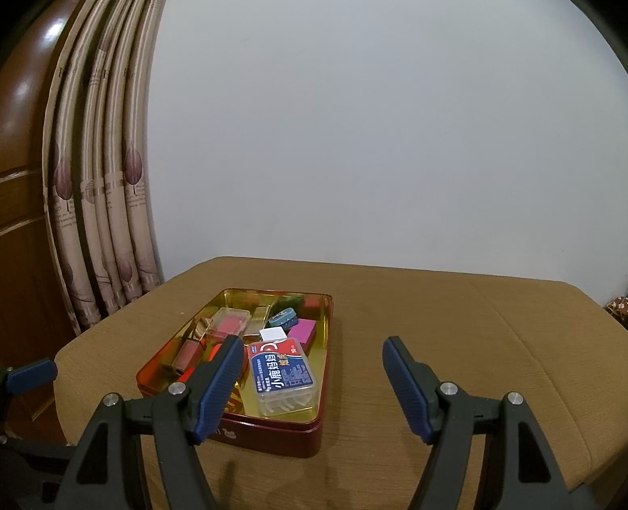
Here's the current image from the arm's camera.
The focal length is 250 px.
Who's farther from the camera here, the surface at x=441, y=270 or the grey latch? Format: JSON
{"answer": null}
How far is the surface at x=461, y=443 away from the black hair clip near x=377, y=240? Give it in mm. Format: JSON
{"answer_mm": null}
distance camera the surface at x=178, y=405
Give it in mm. Format: JSON
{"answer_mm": 63}
What distance separates the surface at x=326, y=132 from the camera? Give it in mm. Format: JSON
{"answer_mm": 580}
From the surface at x=161, y=363, how far is the floss box near x=283, y=377? Give it in mm. Format: JSON
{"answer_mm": 135}
